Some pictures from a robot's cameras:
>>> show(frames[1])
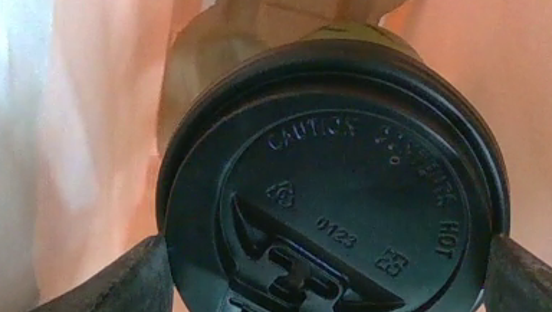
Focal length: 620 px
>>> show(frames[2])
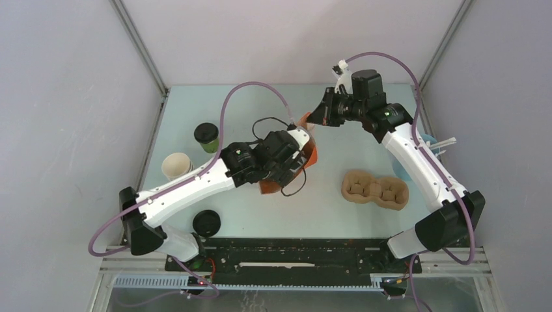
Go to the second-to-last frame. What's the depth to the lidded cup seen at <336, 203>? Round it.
0.14 metres
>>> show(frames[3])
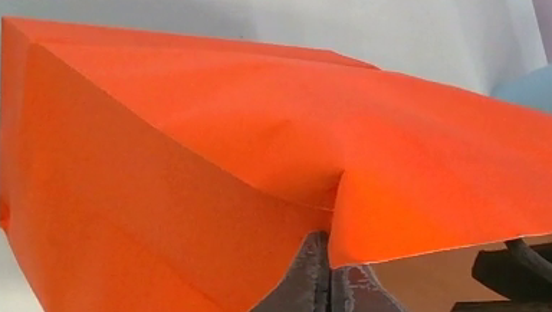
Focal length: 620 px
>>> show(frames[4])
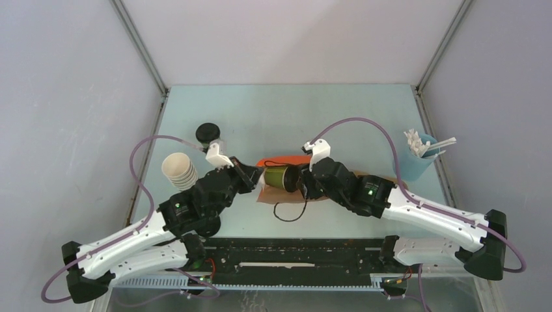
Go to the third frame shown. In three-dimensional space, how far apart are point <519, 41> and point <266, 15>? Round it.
0.38 metres
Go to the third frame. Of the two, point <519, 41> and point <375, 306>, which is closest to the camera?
point <375, 306>
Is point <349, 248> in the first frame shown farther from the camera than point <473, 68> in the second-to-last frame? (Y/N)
N
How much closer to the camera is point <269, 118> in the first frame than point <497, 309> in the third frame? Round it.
0.08 metres
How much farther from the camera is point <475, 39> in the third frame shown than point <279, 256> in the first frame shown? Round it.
0.52 metres
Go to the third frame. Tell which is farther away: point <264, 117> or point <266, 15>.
point <266, 15>
